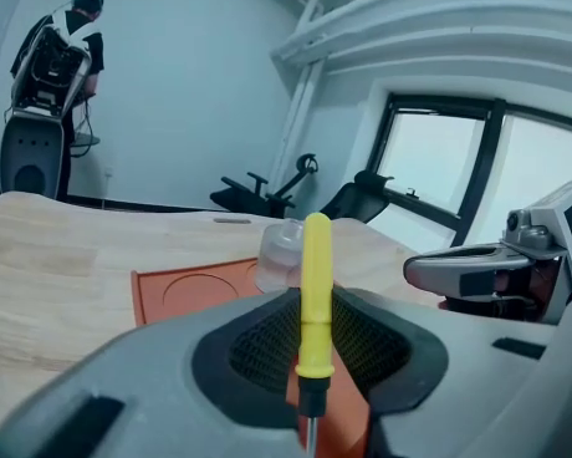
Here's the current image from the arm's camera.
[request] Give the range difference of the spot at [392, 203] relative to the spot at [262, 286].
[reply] 1.14 meters.
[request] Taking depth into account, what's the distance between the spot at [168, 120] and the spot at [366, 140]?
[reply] 1.85 meters.
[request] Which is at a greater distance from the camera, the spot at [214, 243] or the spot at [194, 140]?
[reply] The spot at [194, 140].
